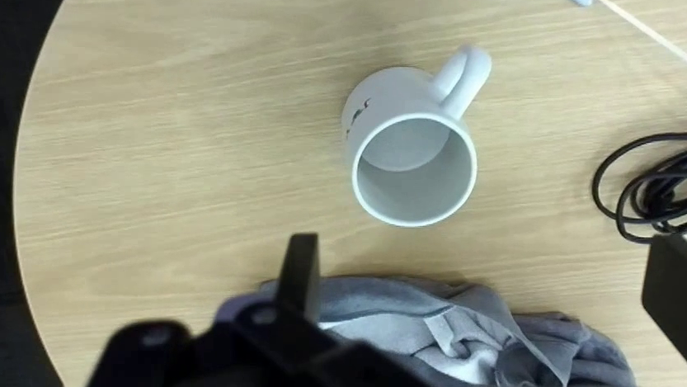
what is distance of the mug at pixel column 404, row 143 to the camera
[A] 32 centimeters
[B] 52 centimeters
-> B
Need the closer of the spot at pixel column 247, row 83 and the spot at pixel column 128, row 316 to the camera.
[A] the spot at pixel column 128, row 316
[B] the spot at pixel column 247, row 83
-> B
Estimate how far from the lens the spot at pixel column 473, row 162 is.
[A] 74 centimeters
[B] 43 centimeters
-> B
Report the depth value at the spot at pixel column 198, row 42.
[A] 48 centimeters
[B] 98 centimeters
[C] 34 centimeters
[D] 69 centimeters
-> A
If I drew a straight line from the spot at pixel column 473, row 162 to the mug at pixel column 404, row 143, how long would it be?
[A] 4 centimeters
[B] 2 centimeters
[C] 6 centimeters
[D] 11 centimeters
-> D
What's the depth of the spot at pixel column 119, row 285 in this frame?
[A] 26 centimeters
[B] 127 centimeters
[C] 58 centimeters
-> C
